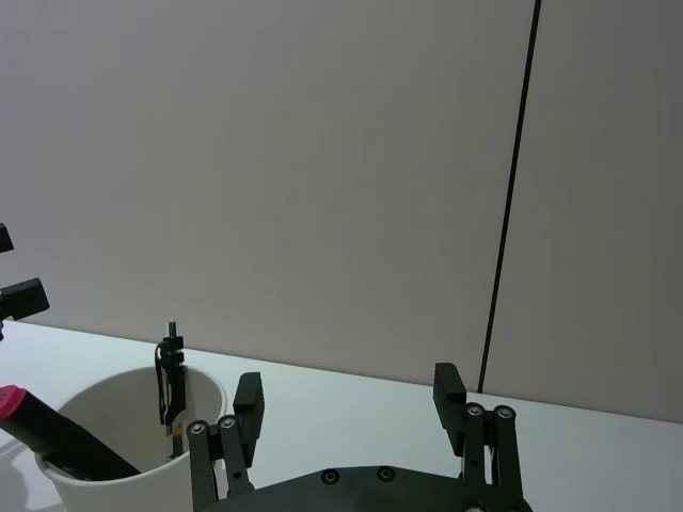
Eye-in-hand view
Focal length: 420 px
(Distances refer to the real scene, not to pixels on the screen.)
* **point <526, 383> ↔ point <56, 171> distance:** 53.7 centimeters
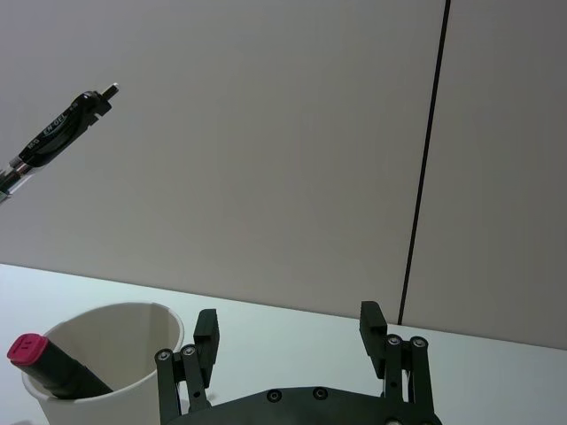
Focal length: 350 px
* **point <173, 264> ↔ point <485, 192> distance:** 38.3 centimeters
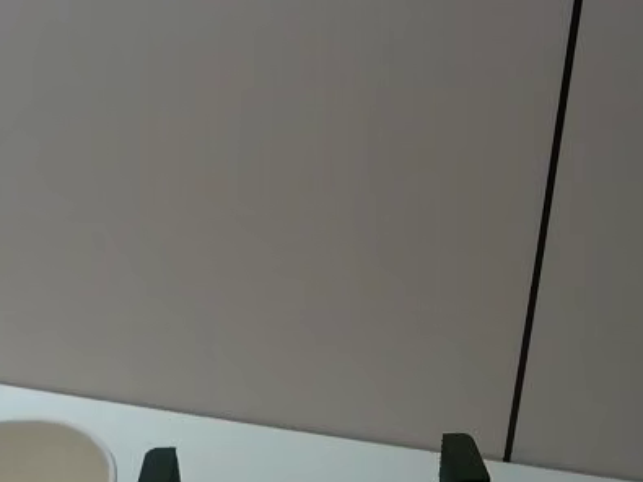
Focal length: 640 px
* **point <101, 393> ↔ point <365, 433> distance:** 20.2 centimeters
